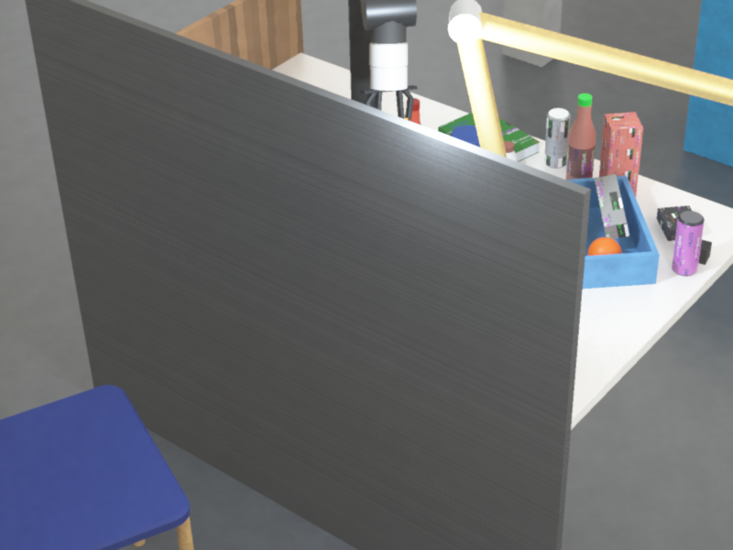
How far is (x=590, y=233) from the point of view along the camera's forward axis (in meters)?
3.152

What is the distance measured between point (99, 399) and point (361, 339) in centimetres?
57.5

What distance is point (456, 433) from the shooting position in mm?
2855

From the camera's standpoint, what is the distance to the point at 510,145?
3.254 meters

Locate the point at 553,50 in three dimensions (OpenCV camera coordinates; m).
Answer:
(0.328, -0.392, 2.543)

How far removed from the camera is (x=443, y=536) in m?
3.056

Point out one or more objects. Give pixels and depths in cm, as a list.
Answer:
- bottle (581, 142): 320.6 cm
- can (557, 137): 331.6 cm

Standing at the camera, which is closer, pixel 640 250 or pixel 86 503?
pixel 86 503

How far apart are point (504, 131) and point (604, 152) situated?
1.025 ft

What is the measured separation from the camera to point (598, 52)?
8.350 ft

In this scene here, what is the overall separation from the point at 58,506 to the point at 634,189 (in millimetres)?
1421

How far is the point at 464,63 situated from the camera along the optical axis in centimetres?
258.0

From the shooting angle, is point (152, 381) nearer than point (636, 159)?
No

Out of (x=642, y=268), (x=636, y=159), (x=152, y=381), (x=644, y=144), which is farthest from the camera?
(x=644, y=144)

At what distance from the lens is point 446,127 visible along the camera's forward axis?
3.472 metres

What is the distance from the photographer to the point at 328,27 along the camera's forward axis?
17.615ft

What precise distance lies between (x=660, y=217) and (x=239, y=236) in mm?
919

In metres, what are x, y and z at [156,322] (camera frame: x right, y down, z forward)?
(-0.486, 0.109, 3.357)
